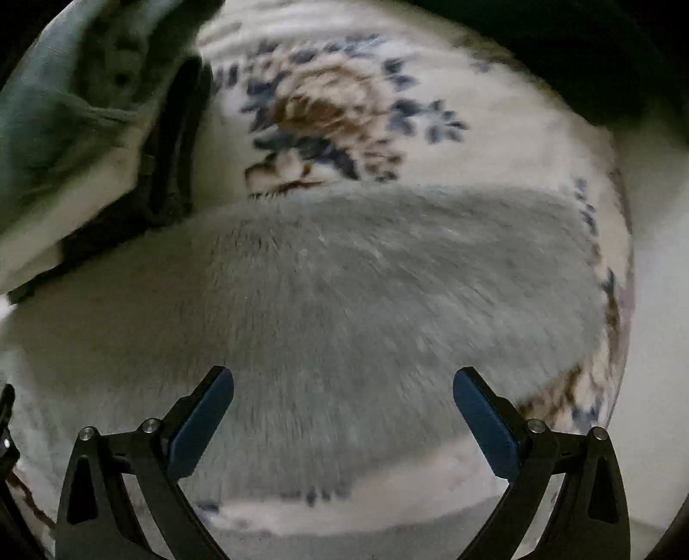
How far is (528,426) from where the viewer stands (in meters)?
0.067

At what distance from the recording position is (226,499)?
0.168 m

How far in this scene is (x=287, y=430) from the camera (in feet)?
0.579

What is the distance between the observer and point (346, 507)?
0.596 feet

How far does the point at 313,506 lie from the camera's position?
0.181 metres

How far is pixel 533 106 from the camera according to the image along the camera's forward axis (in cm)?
23.3

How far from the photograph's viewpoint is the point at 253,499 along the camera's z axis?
6.74 inches

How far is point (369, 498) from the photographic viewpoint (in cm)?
18.1
